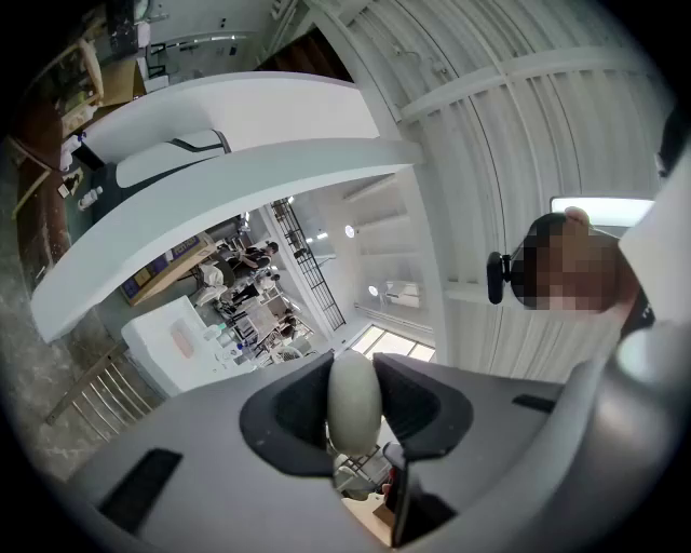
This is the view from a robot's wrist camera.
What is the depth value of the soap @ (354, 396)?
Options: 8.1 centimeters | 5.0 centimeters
8.1 centimeters
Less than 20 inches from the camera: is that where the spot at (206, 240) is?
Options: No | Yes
No
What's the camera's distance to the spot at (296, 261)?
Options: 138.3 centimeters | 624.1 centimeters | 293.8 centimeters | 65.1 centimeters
624.1 centimeters
